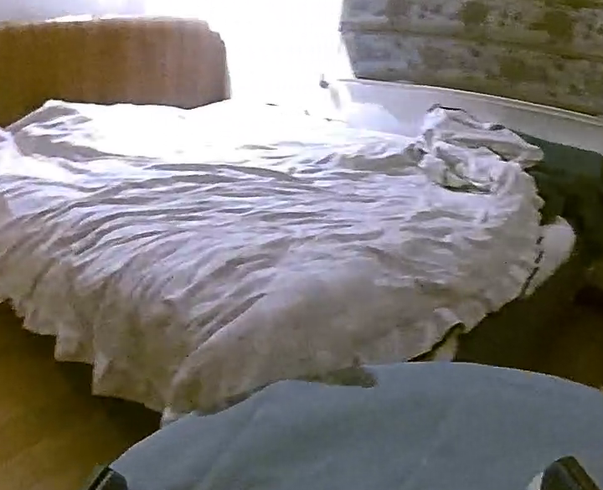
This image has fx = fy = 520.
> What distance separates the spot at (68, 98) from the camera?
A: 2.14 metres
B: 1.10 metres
A
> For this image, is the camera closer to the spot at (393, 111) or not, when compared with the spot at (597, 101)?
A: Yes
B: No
B
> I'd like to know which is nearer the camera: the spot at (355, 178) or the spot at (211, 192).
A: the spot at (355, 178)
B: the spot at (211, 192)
B
